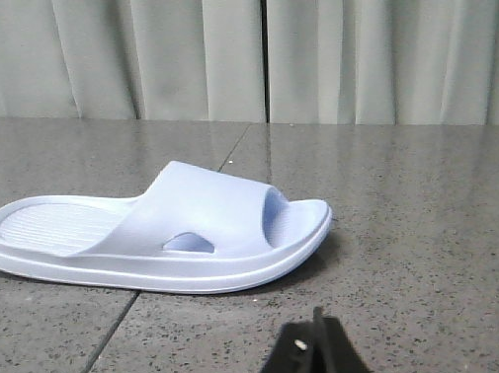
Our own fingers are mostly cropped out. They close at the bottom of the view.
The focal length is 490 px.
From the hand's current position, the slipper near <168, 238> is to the left.
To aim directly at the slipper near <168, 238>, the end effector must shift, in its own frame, down.
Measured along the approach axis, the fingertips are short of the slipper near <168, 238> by 17.6 cm.
